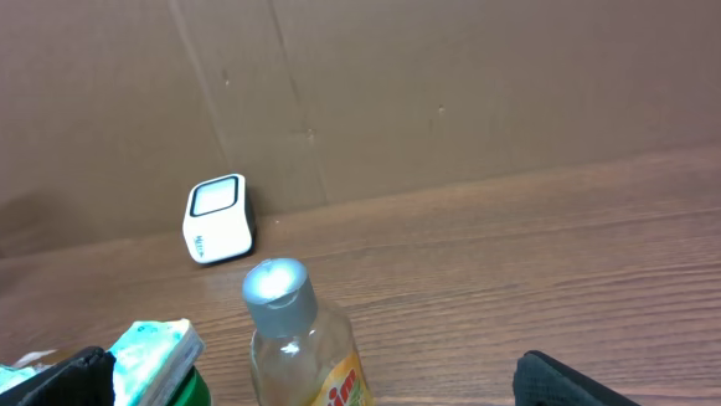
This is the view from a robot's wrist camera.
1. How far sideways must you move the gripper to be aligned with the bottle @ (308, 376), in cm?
left by 0.7cm
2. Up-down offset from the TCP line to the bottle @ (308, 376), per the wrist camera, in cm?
down by 7.1cm
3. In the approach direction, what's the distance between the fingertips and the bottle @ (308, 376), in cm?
6.7cm
